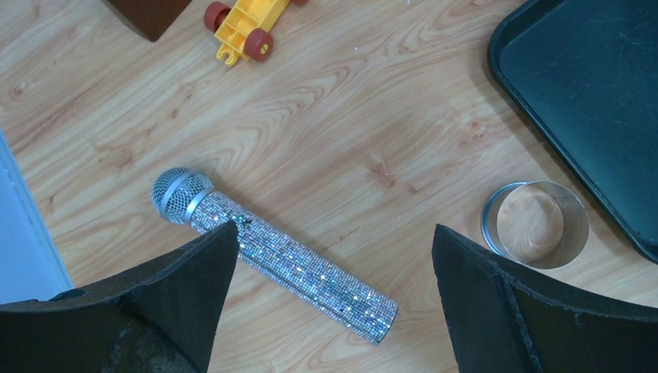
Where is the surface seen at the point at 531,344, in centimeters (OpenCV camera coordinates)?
(4.4, 3.4, 7.2)

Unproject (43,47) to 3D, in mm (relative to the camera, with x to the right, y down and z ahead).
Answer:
(-301, -146, 366)

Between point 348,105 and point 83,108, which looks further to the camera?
point 83,108

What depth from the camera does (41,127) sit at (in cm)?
36.1

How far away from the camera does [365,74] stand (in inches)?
12.31

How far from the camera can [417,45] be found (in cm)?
30.7

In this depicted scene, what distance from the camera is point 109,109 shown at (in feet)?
1.15

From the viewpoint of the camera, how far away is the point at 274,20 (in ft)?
1.05

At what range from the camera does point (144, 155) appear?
13.44 inches

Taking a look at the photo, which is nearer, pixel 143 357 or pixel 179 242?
pixel 143 357

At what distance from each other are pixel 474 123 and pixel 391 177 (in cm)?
8.5

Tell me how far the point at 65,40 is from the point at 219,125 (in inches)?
7.78

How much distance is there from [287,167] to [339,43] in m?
0.12

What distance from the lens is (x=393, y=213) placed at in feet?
0.99

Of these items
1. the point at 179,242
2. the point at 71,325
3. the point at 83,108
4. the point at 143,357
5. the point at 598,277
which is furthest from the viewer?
the point at 83,108

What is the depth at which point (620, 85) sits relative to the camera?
0.912 feet

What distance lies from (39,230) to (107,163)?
0.340 ft

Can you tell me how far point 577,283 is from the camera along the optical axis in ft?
0.90

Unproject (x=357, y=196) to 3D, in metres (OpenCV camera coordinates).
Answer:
(0.026, 0.009, 0.307)

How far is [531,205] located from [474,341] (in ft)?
0.73

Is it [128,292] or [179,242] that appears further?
[179,242]

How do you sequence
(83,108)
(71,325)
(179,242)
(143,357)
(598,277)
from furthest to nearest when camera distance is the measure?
(83,108)
(179,242)
(598,277)
(143,357)
(71,325)

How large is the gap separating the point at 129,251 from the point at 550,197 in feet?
1.28
